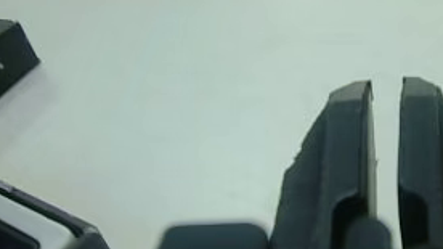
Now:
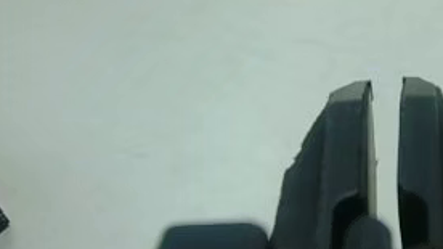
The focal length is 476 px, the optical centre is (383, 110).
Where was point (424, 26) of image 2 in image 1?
out of view
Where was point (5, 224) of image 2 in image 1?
out of view
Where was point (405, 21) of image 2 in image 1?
out of view
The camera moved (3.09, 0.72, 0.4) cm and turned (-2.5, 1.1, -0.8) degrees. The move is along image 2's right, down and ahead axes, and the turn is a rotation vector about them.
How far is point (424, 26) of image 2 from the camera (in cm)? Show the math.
In image 1: out of view, so can't triangulate
Depth ≈ 26.4 cm
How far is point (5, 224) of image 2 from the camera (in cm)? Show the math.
In image 1: out of view, so can't triangulate
Depth ≈ 15.9 cm
